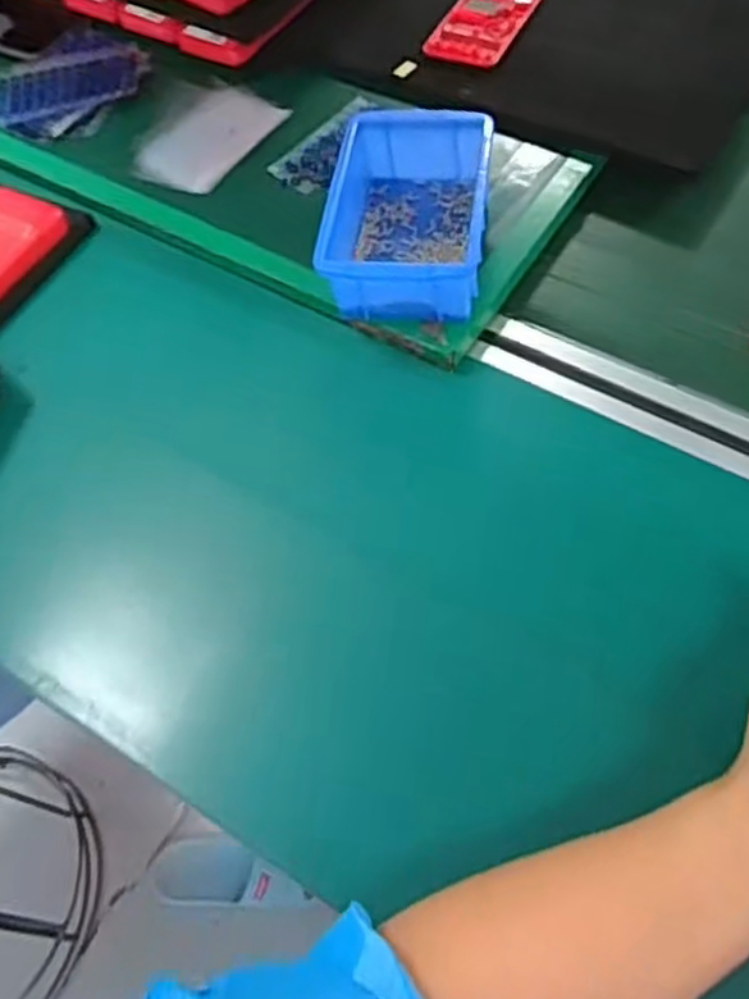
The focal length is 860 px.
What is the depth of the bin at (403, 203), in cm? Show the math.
Edges: (403, 109), (403, 321)
Real size ~ 13.9 cm
Size in the image = 321 - 109 = 212 px
Distance = focal length * real size / size in the image = 860 * 13.9 / 212 = 56.4 cm
